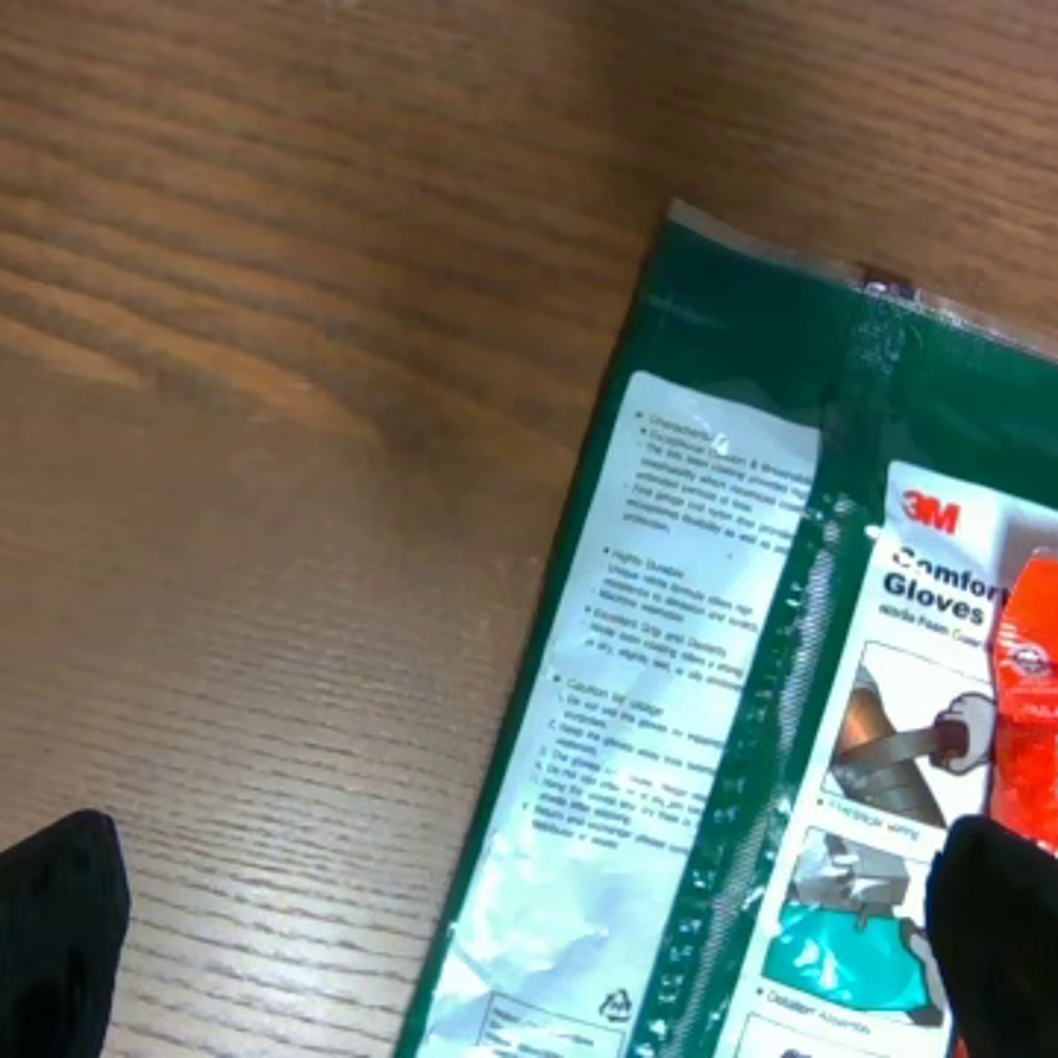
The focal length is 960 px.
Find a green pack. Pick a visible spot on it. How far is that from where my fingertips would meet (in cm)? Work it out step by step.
Where the fingertips would meet: pixel (504, 866), depth ~ 9.5 cm
Green pack: pixel (830, 436), depth ~ 24.5 cm
Forward = object depth - fingertip depth = 24.5 - 9.5 = 15.0 cm
Right of the fingertips ~ 8.2 cm
Down from the fingertips ~ -5.8 cm
Distance = sqrt(forward**2 + right**2 + down**2) = sqrt(15.0**2 + 8.2**2 + (-5.8)**2) = 18.1 cm
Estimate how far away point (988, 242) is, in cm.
25.8
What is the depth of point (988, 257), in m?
0.258
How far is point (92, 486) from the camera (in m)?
0.242
